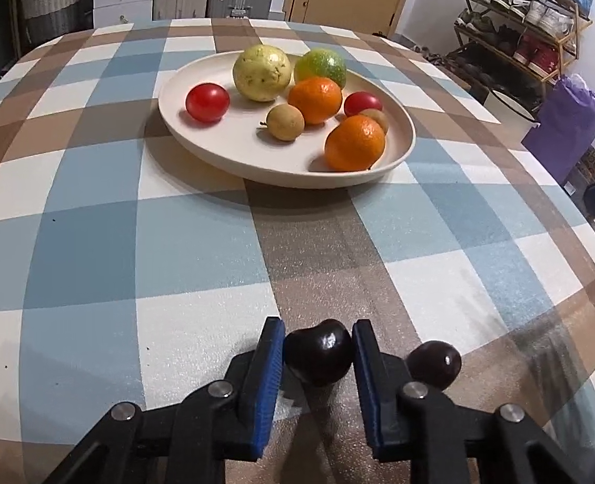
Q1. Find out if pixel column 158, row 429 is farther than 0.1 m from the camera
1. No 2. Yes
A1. 1.

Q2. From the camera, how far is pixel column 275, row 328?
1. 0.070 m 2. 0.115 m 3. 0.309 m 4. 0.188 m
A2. 2.

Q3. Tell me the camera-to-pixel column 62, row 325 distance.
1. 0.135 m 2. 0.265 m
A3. 1.

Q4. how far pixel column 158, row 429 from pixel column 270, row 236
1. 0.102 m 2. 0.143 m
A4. 2.

